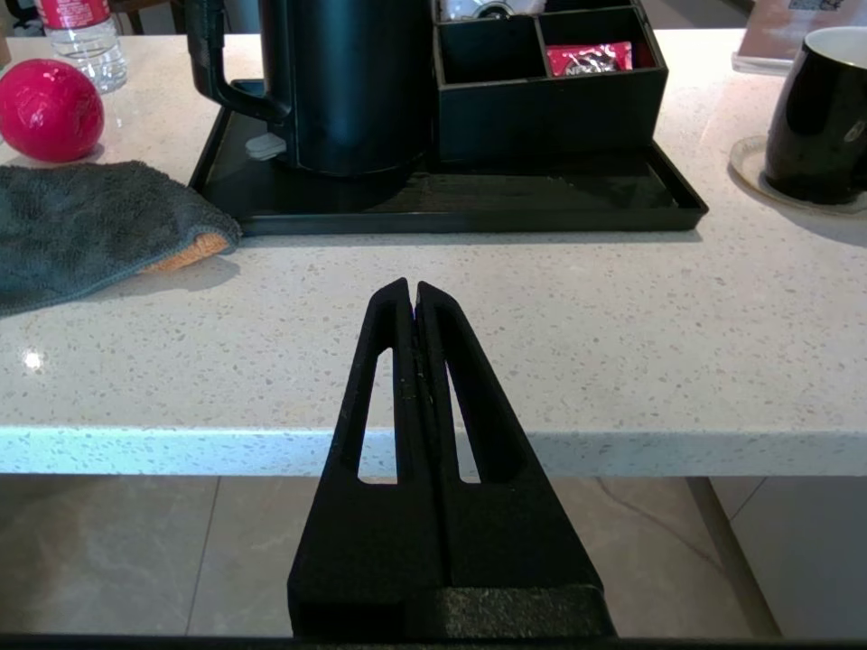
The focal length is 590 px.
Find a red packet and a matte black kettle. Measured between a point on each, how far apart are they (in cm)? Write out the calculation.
Red packet: pixel (575, 60), depth ≈ 47.8 cm
Matte black kettle: pixel (347, 102), depth ≈ 42.5 cm
Difference in the image plane ≈ 19.4 cm
Depth difference = 47.8 - 42.5 = 5.3 cm
Total distance = √(difference in the image plane² + depth difference²) = √(19.4² + 5.3²) = 20.1 cm
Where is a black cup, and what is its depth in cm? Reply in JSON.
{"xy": [856, 111], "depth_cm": 37.5}
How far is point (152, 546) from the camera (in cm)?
120.2
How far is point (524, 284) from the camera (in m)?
0.372
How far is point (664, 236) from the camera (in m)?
0.405
